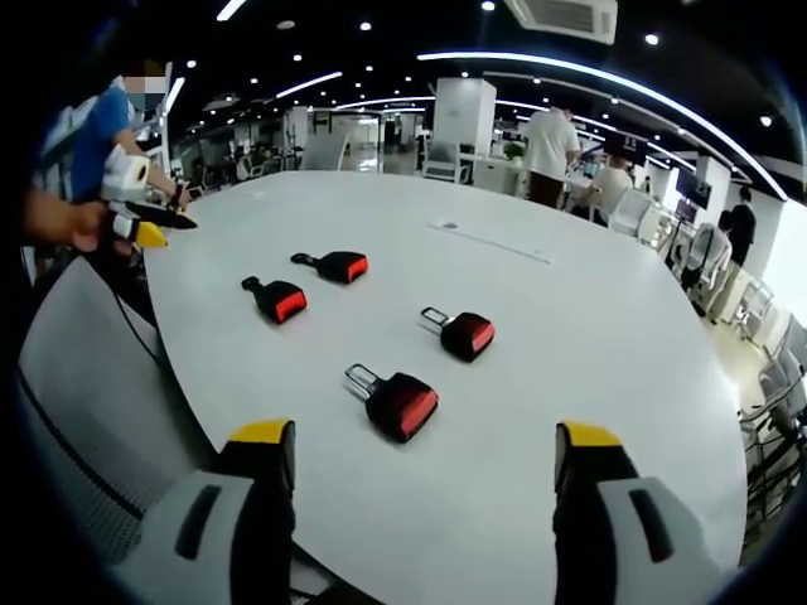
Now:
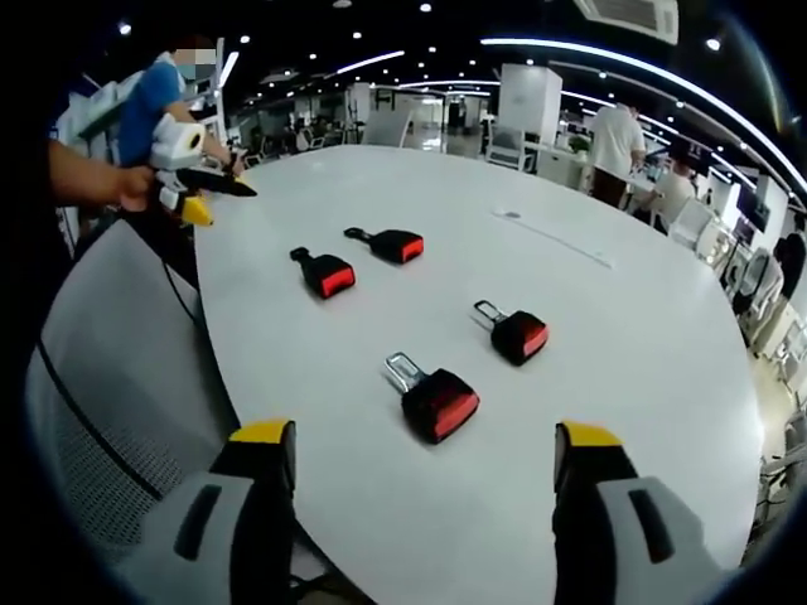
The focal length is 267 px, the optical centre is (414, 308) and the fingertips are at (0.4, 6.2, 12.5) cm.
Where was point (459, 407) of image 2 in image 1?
[421, 405]
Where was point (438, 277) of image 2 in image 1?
[383, 292]
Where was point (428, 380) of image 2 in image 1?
[386, 384]
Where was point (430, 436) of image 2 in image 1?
[398, 435]
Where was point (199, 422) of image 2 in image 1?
[171, 456]
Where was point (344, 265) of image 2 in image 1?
[295, 289]
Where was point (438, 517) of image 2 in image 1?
[419, 510]
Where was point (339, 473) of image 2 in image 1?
[318, 481]
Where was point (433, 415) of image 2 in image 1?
[398, 415]
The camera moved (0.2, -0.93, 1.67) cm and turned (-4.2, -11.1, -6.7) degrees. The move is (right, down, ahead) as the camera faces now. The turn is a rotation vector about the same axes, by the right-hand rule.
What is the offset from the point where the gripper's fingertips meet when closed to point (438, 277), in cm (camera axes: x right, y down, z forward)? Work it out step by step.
In image 1: (383, 292)
Lens distortion: small
Corrected for the turn = (383, 292) rotated by (4.2, 11.1, 6.7) degrees = (438, 272)
Shift in y = 272 - 277 = -5 px, too small to triangulate
Depth by eye ≈ 35.2 cm
Right of the camera = (x - centre x) × depth / focal length = (438 - 414) × 35.2 / 267 = 3.2 cm
Down from the camera = (y - centre y) × depth / focal length = (277 - 308) × 35.2 / 267 = -4.1 cm
Offset = (right, down, depth) - fingertips = (3.2, -4.1, 35.2) - (0.4, 6.2, 12.5) = (2.8, -10.3, 22.7) cm
Between the fingers? no
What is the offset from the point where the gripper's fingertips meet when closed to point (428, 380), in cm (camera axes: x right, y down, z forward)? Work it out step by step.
In image 1: (386, 384)
Lens distortion: too large to triangulate
Depth by eye ≈ 20.6 cm
Right of the camera = (x - centre x) × depth / focal length = (428 - 414) × 20.6 / 267 = 1.1 cm
Down from the camera = (y - centre y) × depth / focal length = (380 - 308) × 20.6 / 267 = 5.6 cm
Offset = (right, down, depth) - fingertips = (1.1, 5.6, 20.6) - (0.4, 6.2, 12.5) = (0.7, -0.6, 8.1) cm
Between the fingers? no
